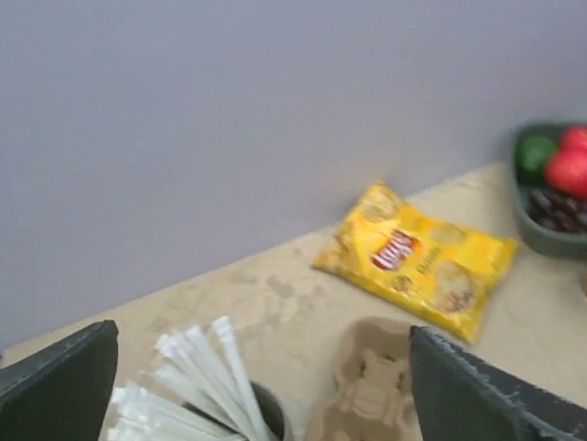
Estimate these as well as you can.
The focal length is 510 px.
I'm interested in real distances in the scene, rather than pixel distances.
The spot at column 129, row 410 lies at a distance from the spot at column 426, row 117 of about fifty-six centimetres.
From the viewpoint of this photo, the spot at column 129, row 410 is thirty-eight centimetres away.
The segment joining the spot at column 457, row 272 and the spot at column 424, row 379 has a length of fifty-eight centimetres.
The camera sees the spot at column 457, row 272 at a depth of sixty-eight centimetres.
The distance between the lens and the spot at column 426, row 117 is seventy-four centimetres.
